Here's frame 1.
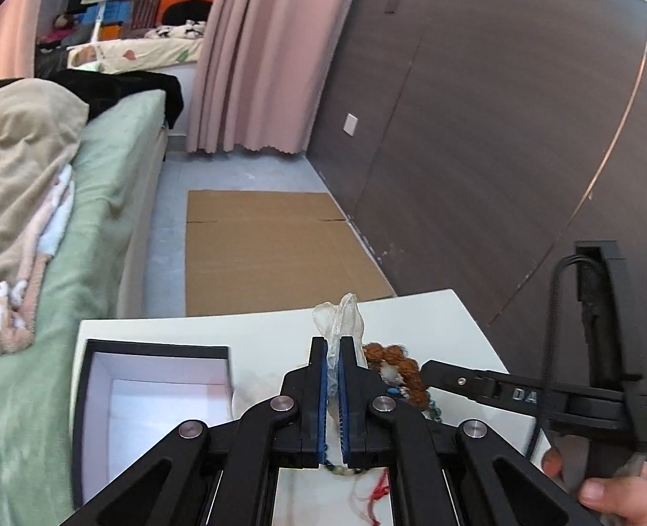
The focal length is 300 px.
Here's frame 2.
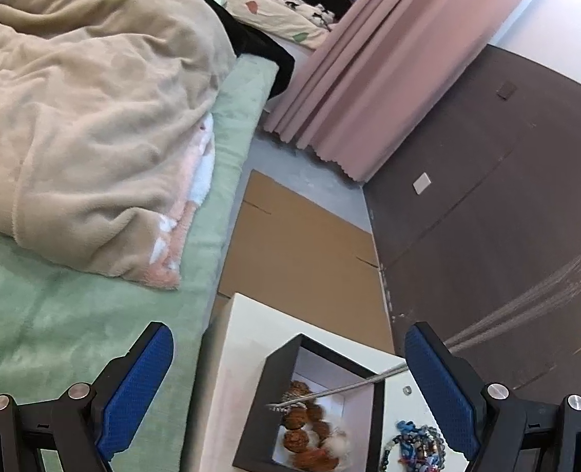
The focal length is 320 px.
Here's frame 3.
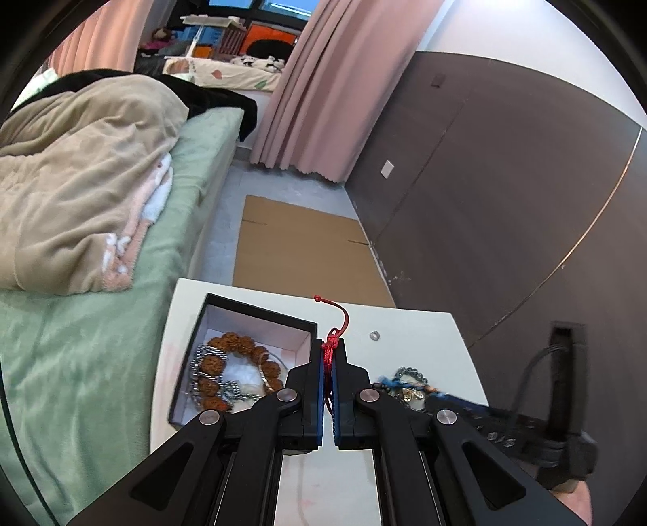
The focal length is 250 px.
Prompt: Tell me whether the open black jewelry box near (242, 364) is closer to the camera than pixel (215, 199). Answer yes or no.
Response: Yes

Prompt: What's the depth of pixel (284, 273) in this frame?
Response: The range from the camera to pixel (284, 273) is 96.2 cm.

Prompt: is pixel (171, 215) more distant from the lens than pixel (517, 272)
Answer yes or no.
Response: No

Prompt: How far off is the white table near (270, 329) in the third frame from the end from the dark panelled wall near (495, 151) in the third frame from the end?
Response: distance from the dark panelled wall near (495, 151) in the third frame from the end to the white table near (270, 329) in the third frame from the end is roughly 68.9 cm

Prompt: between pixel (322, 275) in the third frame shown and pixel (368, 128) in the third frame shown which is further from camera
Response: Checking pixel (322, 275) in the third frame shown against pixel (368, 128) in the third frame shown, the farther from the camera turns out to be pixel (368, 128) in the third frame shown.

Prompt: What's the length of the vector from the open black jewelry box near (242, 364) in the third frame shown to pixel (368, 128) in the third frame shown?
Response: Taking depth into account, the open black jewelry box near (242, 364) in the third frame shown and pixel (368, 128) in the third frame shown are 159.9 cm apart.

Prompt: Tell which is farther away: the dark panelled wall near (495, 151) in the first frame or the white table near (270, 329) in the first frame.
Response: Given the dark panelled wall near (495, 151) in the first frame and the white table near (270, 329) in the first frame, the farther one from the lens is the dark panelled wall.

